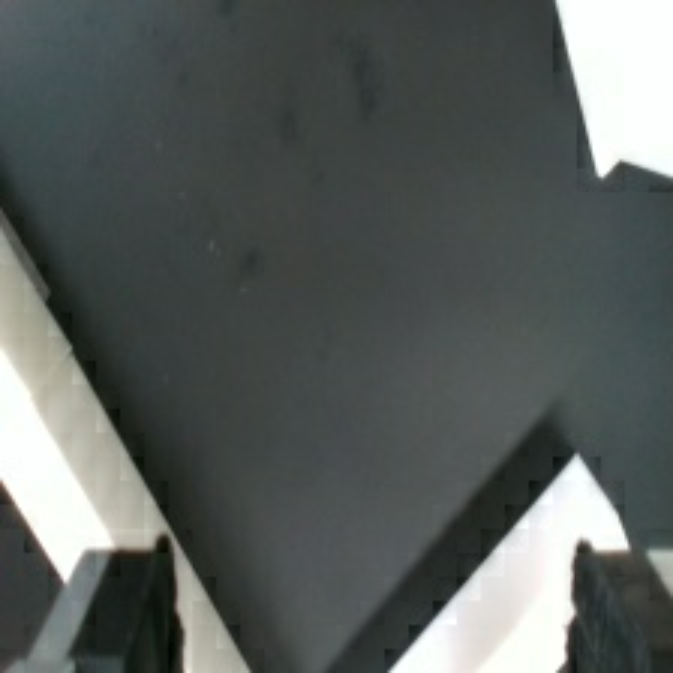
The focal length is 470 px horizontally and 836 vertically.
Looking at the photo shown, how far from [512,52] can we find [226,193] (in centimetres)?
11.3

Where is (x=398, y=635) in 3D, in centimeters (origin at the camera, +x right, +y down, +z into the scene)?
(2.6, 8.0, 22.1)

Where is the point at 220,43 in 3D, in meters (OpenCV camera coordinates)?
(-0.044, -0.060, 0.175)

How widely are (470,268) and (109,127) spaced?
0.470 feet

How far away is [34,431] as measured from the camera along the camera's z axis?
0.16m

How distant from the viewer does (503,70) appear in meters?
0.18

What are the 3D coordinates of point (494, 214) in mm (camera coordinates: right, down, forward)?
(61, -26, 191)

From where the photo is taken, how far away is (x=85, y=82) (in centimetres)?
17.5

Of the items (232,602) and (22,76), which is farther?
(232,602)

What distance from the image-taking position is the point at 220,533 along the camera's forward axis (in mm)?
208

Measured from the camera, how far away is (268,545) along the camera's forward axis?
0.21 metres

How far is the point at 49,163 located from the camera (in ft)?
0.59

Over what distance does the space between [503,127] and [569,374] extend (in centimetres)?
6.7

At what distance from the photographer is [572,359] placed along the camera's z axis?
0.20 metres

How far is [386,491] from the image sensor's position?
209mm

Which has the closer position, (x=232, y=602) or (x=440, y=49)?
(x=440, y=49)

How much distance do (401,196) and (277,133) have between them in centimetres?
5.0

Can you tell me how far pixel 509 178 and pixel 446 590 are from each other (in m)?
0.11

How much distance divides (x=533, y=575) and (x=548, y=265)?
72mm

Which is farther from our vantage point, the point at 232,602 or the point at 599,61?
the point at 232,602

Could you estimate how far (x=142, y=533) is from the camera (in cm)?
19.0
